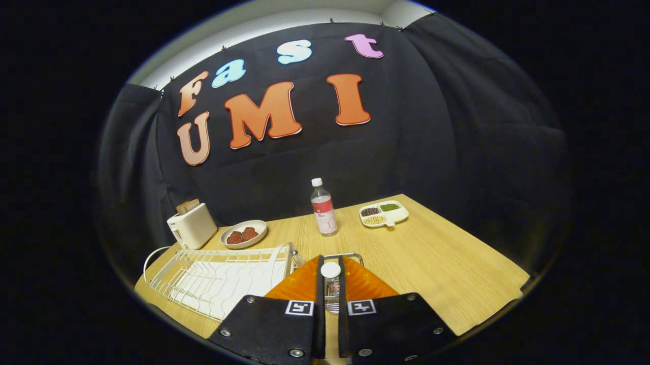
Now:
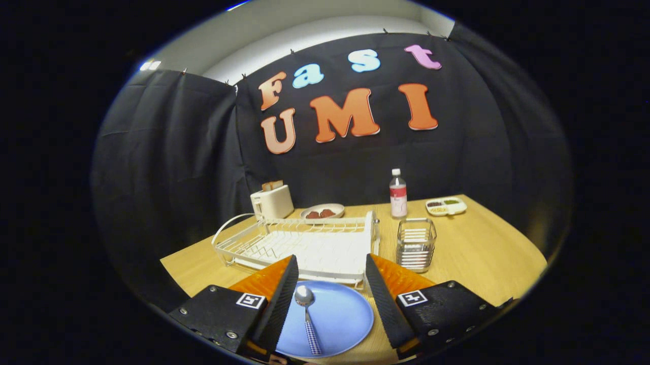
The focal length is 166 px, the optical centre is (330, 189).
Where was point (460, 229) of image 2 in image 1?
[403, 243]
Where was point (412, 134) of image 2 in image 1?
[340, 130]
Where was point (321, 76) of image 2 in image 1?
[242, 72]
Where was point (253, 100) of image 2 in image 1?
[173, 105]
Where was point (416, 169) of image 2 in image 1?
[346, 170]
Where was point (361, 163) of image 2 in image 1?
[281, 169]
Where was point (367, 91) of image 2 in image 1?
[289, 85]
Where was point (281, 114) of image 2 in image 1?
[196, 119]
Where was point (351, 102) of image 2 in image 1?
[269, 99]
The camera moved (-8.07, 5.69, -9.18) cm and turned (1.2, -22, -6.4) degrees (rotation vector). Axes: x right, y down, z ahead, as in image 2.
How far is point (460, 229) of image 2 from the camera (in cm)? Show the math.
Same point in image 1: (403, 243)
Lens distortion: too large to triangulate
Depth by eye ≈ 35.1 cm
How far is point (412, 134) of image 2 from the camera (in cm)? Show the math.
Same point in image 1: (340, 130)
Lens distortion: too large to triangulate
Depth by eye ≈ 68.1 cm
